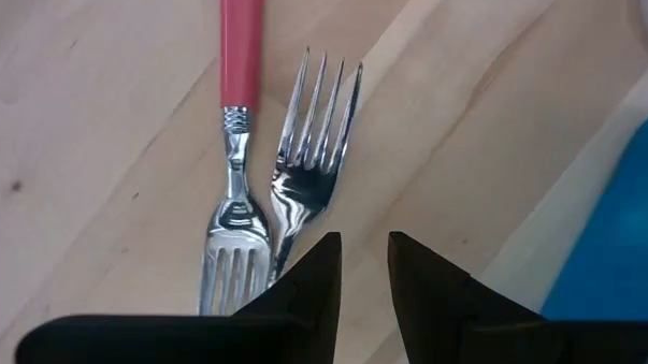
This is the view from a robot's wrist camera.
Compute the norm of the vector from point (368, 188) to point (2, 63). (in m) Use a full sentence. Measured point to point, point (368, 188) and point (2, 63) are 0.155 meters apart.
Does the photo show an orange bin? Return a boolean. False
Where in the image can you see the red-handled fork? (240, 116)
